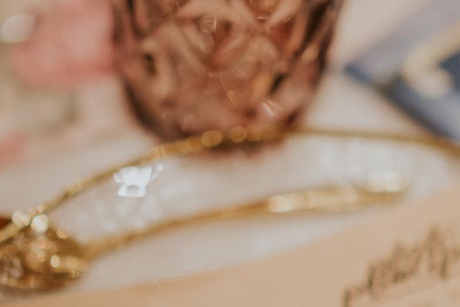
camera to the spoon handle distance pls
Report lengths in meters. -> 0.483
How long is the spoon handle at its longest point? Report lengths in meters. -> 0.096
